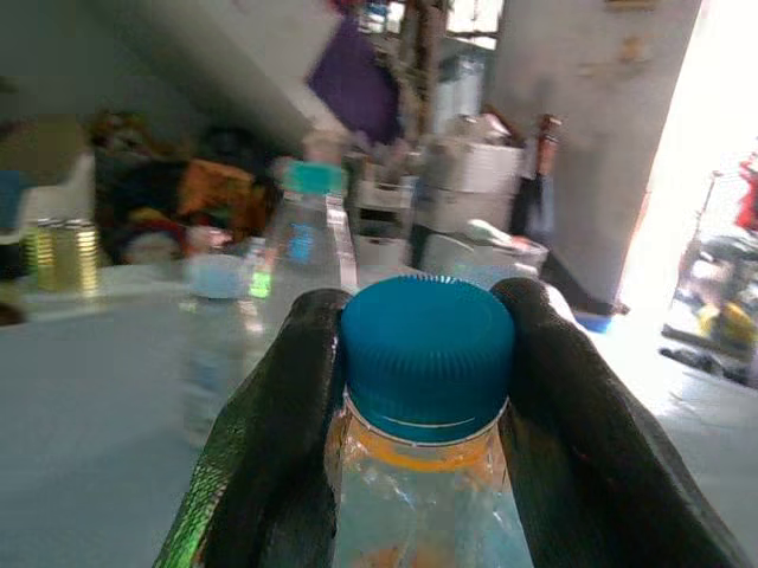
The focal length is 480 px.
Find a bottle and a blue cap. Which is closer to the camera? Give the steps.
Bottle: pixel (214, 318), depth ≈ 30.9 cm
Blue cap: pixel (428, 340), depth ≈ 7.6 cm
Compare the depths: 7.6 < 30.9
Closer: blue cap
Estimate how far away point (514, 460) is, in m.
0.083
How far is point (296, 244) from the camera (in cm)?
28.0
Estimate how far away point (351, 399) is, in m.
0.082
